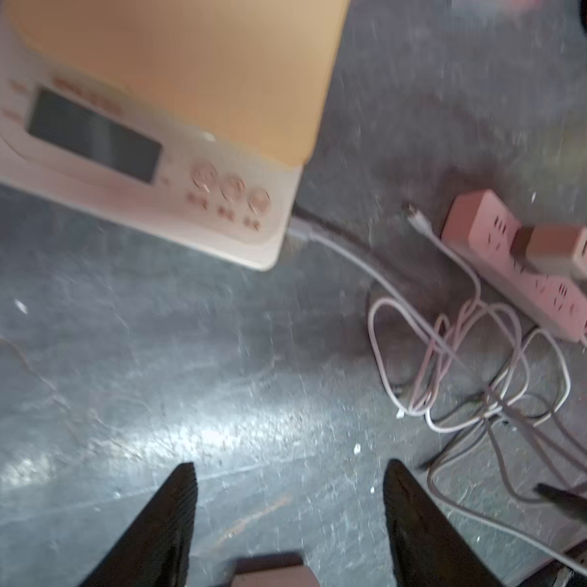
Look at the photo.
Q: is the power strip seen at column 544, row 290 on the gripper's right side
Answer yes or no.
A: Yes.
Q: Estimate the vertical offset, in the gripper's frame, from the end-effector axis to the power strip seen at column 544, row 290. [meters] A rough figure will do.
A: down: 0.05
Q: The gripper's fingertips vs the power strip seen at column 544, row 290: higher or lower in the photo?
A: Lower.
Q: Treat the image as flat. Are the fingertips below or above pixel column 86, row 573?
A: Above.
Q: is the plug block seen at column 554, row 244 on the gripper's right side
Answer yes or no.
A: Yes.
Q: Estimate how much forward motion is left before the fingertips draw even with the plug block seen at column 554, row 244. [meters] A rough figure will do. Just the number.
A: 0.17
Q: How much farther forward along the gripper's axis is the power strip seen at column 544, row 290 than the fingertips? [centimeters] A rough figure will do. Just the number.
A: 21
